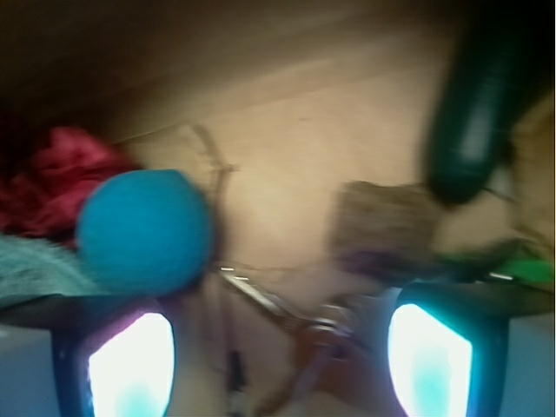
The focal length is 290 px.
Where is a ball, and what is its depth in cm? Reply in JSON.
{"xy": [143, 234], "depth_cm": 7.9}
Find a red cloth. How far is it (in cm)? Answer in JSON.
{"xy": [43, 199], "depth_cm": 9.2}
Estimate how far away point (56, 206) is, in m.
0.093
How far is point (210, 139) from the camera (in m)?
0.110
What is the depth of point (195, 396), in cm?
10.8
